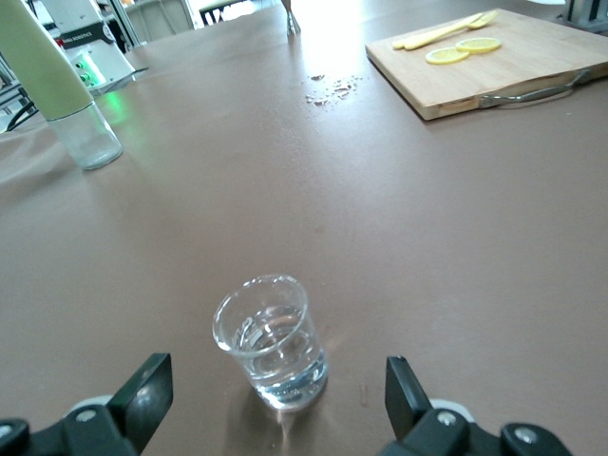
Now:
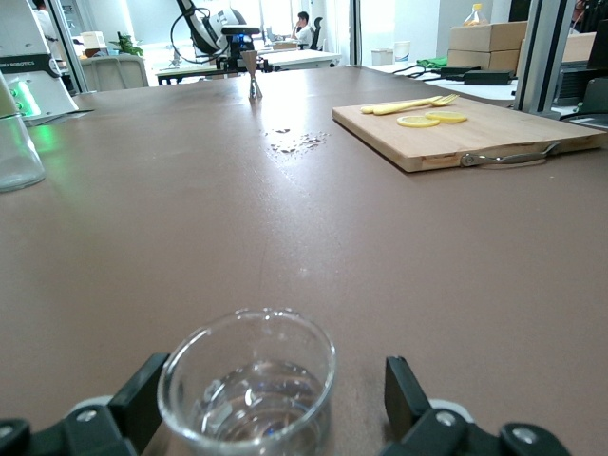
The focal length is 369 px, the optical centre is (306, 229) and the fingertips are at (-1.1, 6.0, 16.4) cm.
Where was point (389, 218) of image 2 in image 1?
[400, 174]
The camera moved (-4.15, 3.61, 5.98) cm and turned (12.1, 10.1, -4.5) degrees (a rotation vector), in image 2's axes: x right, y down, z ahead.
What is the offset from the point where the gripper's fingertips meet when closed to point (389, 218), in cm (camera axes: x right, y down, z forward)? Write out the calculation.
Match in image 1: (400, 174)
Lens distortion: small
With the camera's turn undone = (400, 174) rotated by (-12.1, -10.1, 4.5) degrees = (333, 258)
Shift in x = 333 − 389 = -56 px
Pixels from centre = 333 − 306 = 27 px
Depth = (focal length × move right − pixels from centre × move ahead) / shift = (369 × (-4.15) − 27 × 5.98) / (-56) = (-1531.35 − 161.46) / (-56) = -1692.81 / (-56) = 30.2 cm
Right of the camera = (x − centre x) × depth / focal length = (389 − 306) × 30.2 / 369 = 6.8 cm
Down from the camera = (y − centre y) × depth / focal length = (218 − 229) × 30.2 / 369 = -0.9 cm
From the fingertips = (right, down, depth) − fingertips = (6.8, -0.9, 30.2) − (-1.1, 6.0, 16.4) = (7.9, -6.9, 13.8) cm
Between the fingers? no
